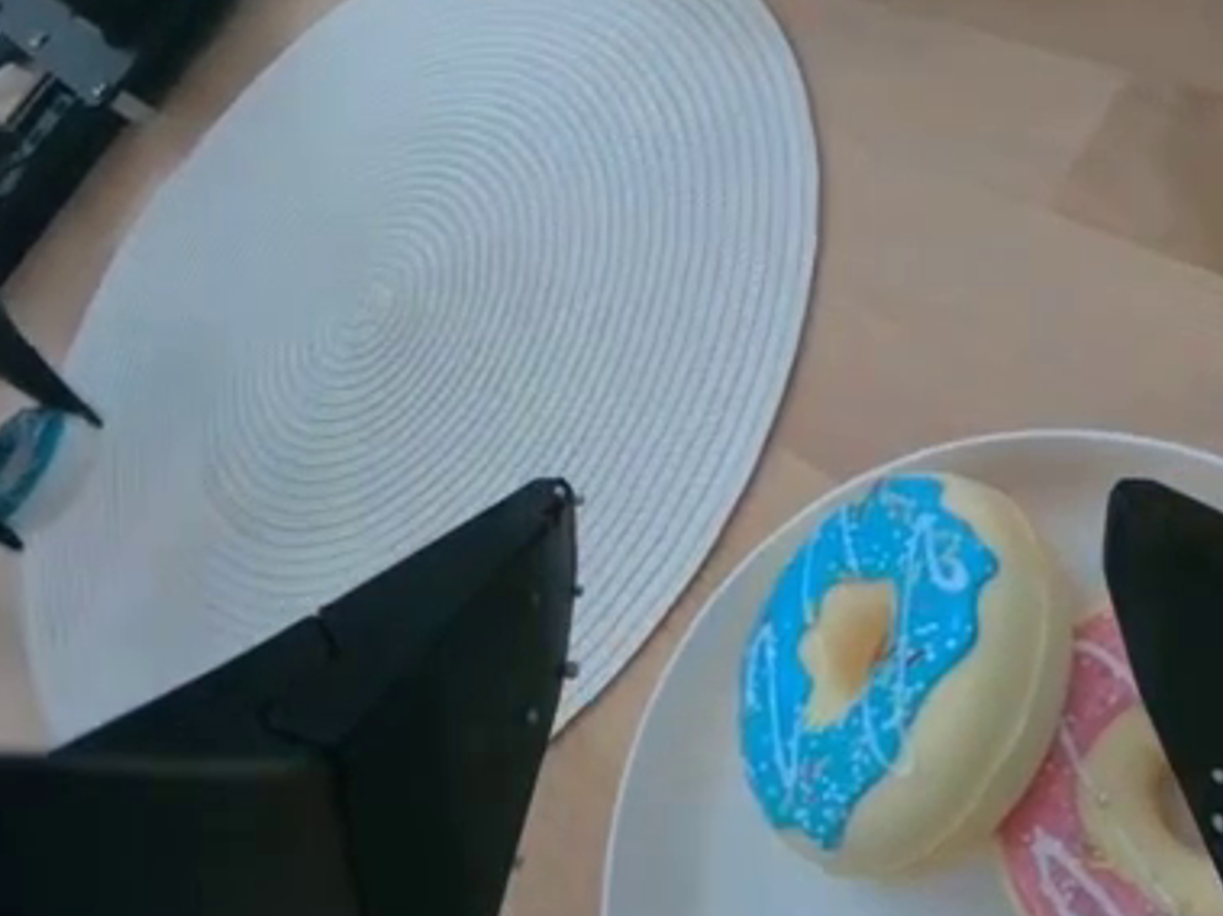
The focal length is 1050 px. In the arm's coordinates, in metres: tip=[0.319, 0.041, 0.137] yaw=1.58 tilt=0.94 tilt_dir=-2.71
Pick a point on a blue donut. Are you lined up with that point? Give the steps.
Blue donut: at (863, 649)
Going straight down, the gripper lands at: (1122, 688)
Gap right in the picture: about -0.051 m
Gap up in the picture: about 0.010 m
Picture right, in the arm's axes = (cos(yaw), sin(yaw)) = (cos(1.58), sin(1.58)) = (-0.009, 1.000)
Picture up, in the arm's axes = (-sin(yaw), cos(yaw)) = (-1.000, -0.009)
Move = gap right * picture right + gap up * picture up = -0.051 * (-0.009, 1.000) + 0.010 * (-1.000, -0.009) = (-0.010, -0.051) m
Goal = tip + move = (0.319, 0.041) + (-0.010, -0.051) = (0.309, -0.010) m
Length of the move = sqrt((-0.010)^2 + (-0.051)^2) = 0.052 m
Lined up (within 0.02 m)? 0.052 >= 0.02, so no
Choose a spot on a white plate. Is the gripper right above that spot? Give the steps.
White plate: at (676, 736)
Going straight down, the gripper lands at: (1122, 688)
Gap right in the picture: about -0.113 m
Gap up in the picture: about -0.001 m
Picture right, in the arm's axes = (cos(yaw), sin(yaw)) = (cos(1.58), sin(1.58)) = (-0.009, 1.000)
Picture up, in the arm's axes = (-sin(yaw), cos(yaw)) = (-1.000, -0.009)
Move = gap right * picture right + gap up * picture up = -0.113 * (-0.009, 1.000) + (-0.001) * (-1.000, -0.009) = (0.002, -0.113) m
Goal = tip + move = (0.319, 0.041) + (0.002, -0.113) = (0.321, -0.072) m
Length of the move = sqrt(0.002^2 + (-0.113)^2) = 0.113 m
Lined up (within 0.02 m)? 0.113 >= 0.02, so no
